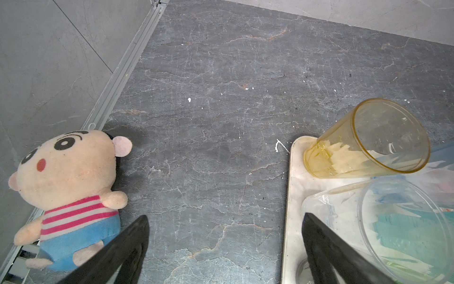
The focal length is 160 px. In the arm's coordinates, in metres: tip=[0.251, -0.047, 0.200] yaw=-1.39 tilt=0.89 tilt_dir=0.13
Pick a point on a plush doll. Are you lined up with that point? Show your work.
Plush doll: pixel (63, 178)
Spot straight below the gripper: (220, 216)
Gap right in the image ≈ -0.198 m
Gap up in the image ≈ 0.042 m
Image right, in the arm's axes = (cos(yaw), sin(yaw)) = (cos(-1.39), sin(-1.39)) = (0.180, -0.984)
Image up, in the arm's axes = (-sin(yaw), cos(yaw)) = (0.984, 0.180)
Move = gap right · image right + gap up · image up = -0.198 · (0.180, -0.984) + 0.042 · (0.984, 0.180) = (0.006, 0.202) m
Target = tip + move = (0.251, -0.047) + (0.006, 0.202) = (0.257, 0.155) m
Length of the move = √(0.006² + 0.202²) = 0.202 m
Lined up (within 0.02 m)? 0.202 ≥ 0.02, so no
